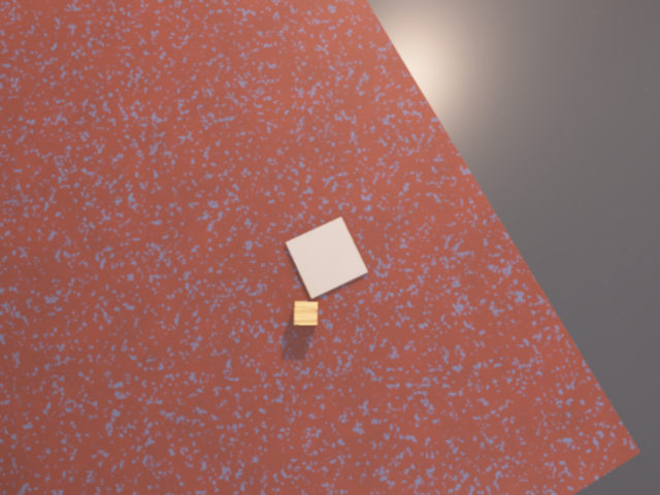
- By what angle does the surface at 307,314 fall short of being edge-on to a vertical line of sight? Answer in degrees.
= 90
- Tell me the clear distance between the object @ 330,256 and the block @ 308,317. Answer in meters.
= 0.006
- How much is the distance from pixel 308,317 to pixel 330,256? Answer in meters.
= 0.104
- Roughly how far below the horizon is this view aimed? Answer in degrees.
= 82
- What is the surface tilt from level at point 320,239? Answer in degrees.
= 0
